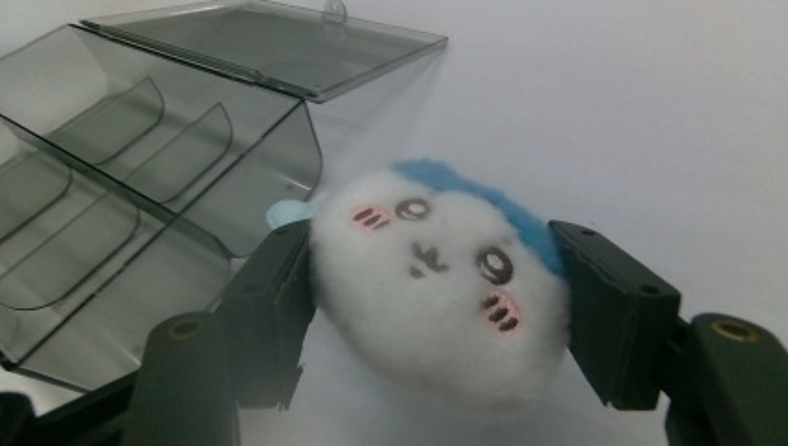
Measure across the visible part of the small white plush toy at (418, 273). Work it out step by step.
Physical size ≈ 5.8 cm
Opposite edges: (313, 224), (565, 342)
Apparent size = √((565 - 313)² + (342 - 224)²) = 278 px
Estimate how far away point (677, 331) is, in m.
0.067
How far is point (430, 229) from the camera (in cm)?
8.2
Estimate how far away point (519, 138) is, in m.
0.196
